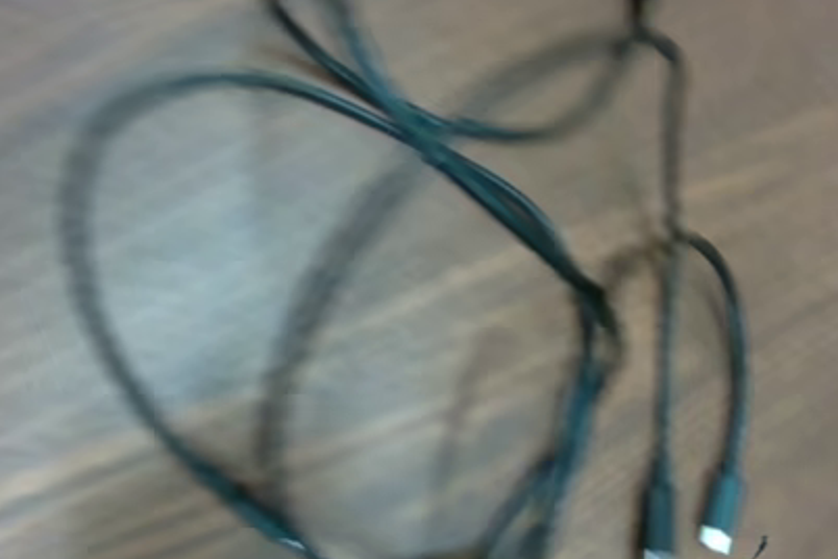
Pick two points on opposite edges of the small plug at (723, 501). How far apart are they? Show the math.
Physical size ≈ 3.4 cm
Opposite edges: (712, 549), (733, 466)
Size in the image = √((733 − 712)² + (549 − 466)²) = 86 px
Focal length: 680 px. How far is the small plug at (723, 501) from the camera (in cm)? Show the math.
Distance = focal length × physical size ÷ size in the image = 680 × 3.4 ÷ 86 = 26.9 cm
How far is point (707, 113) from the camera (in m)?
0.276
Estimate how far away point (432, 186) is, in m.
0.245
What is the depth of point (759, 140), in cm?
28.2
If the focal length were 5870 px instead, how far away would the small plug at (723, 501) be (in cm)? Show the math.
Distance = focal length × physical size ÷ size in the image = 5870 × 3.4 ÷ 86 = 232.1 cm
